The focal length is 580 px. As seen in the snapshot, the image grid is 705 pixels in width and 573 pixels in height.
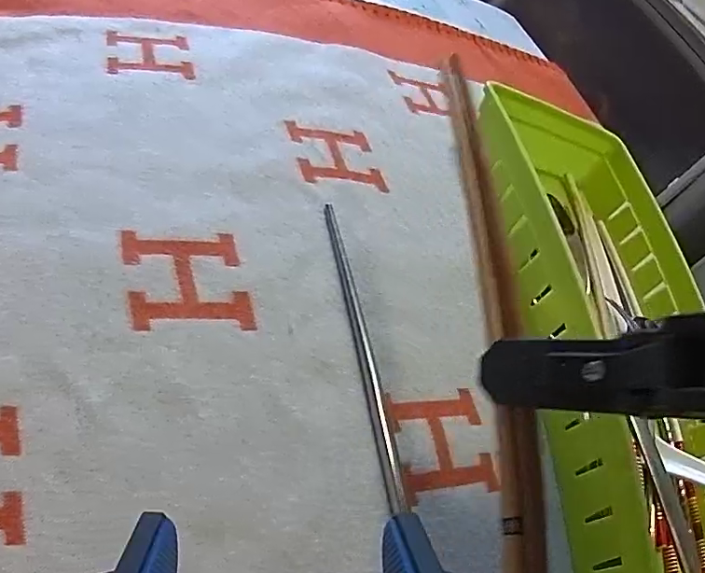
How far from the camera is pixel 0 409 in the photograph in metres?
0.155

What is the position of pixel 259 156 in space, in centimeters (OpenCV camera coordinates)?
(-4.2, -6.2, 26.5)

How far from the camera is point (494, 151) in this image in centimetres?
30.1

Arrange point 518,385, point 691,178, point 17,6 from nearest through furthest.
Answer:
point 518,385
point 17,6
point 691,178

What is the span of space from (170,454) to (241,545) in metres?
0.037

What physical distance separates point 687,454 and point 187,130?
29.1 cm

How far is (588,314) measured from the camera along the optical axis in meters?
0.225

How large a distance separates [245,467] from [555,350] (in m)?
0.105

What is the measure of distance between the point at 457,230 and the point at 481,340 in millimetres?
64

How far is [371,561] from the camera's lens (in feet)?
0.585

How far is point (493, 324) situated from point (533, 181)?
7.2 centimetres

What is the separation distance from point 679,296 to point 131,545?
1.031 ft

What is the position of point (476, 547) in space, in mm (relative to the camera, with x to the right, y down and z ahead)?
(49, 96, 197)

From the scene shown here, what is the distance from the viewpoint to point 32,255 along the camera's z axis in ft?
0.623

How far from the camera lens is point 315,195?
0.867 ft

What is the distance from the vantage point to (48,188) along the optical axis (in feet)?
0.685

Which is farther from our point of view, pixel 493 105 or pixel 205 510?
pixel 493 105

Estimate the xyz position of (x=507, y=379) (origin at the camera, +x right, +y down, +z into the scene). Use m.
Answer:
(0.045, 0.026, 0.160)

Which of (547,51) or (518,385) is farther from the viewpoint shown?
(547,51)

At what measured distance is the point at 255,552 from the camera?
0.541 feet

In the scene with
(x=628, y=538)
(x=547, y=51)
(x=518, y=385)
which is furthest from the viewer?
(x=547, y=51)

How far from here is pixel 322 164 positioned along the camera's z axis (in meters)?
0.279
